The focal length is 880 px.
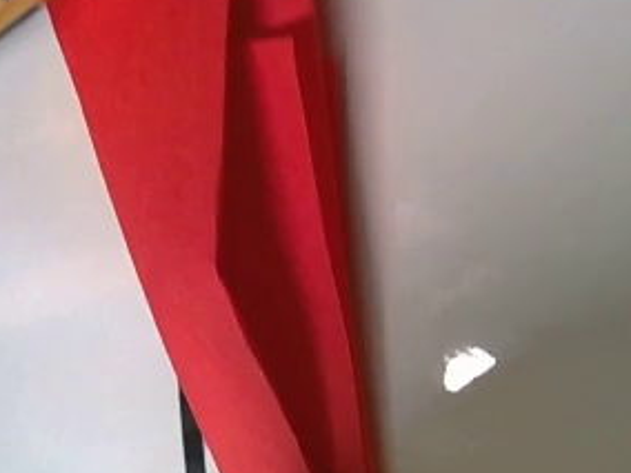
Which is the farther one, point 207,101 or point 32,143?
point 32,143

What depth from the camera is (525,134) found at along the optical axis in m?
0.069

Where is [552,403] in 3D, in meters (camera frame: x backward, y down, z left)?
(-0.072, 0.014, -0.019)

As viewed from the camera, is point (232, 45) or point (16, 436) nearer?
point (232, 45)

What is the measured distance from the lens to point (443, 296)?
77 millimetres

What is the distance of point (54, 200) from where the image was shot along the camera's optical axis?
116 millimetres

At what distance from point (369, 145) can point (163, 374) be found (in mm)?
45

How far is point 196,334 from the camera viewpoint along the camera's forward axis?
0.094 meters

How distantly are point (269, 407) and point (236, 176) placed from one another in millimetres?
23

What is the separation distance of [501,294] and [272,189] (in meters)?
0.023

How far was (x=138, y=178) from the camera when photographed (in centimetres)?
9.5

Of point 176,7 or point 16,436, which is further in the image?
point 16,436

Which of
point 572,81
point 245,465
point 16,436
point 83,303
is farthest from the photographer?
point 16,436

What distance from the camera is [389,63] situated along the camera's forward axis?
0.249ft

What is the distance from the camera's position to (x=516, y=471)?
7.6 cm

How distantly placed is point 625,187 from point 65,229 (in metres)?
0.076

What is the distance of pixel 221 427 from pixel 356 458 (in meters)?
0.018

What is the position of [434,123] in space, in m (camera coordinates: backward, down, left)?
(-0.074, -0.009, -0.010)

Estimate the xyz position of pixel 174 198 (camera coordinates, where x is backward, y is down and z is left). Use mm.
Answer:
(-92, -4, 15)

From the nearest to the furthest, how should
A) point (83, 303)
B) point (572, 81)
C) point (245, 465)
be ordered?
point (572, 81) → point (245, 465) → point (83, 303)

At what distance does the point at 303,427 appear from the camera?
3.44 inches

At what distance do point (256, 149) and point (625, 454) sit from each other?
4.1 centimetres

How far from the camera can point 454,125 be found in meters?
0.073
